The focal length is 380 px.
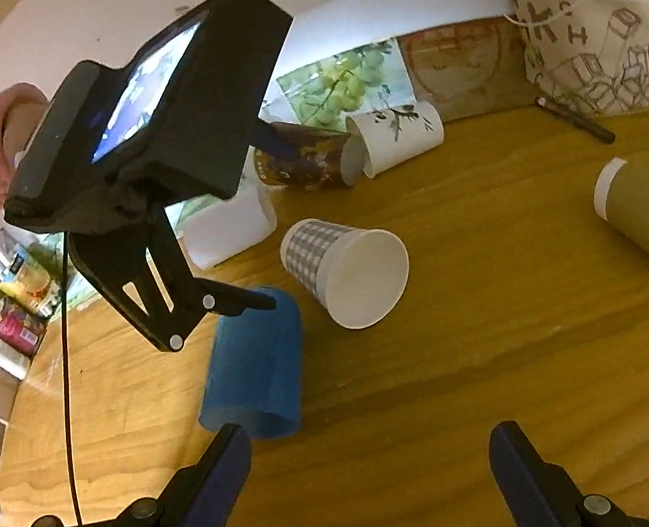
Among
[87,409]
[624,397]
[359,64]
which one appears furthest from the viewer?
[359,64]

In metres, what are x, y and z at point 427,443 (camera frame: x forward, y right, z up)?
(0.207, 0.062, -0.108)

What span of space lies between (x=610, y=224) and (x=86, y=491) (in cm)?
55.3

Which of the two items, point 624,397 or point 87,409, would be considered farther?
point 87,409

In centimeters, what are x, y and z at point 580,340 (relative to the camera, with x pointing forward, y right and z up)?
(20.4, 16.5, -4.5)

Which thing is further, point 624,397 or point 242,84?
point 624,397

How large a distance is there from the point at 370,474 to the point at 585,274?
8.16 inches

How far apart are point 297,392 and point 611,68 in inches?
17.53

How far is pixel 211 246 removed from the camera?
0.39m

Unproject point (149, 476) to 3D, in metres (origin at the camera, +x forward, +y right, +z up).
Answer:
(0.275, -0.162, -0.179)

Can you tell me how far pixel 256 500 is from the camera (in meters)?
0.23

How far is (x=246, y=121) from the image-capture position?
4.87 inches

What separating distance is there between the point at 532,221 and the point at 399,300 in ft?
0.43

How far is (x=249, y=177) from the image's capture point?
1.386 feet

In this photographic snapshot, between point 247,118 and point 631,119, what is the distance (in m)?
0.43

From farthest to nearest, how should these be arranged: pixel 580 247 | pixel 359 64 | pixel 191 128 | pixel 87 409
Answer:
pixel 359 64 → pixel 87 409 → pixel 580 247 → pixel 191 128

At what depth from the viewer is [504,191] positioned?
0.32 m

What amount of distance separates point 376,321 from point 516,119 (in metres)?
0.30

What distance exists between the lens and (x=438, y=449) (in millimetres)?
202

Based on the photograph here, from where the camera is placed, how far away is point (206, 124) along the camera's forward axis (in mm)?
113

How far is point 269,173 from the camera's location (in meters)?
0.41

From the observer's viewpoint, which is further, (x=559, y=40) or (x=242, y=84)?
(x=559, y=40)

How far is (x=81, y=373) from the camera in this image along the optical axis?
42.2 cm
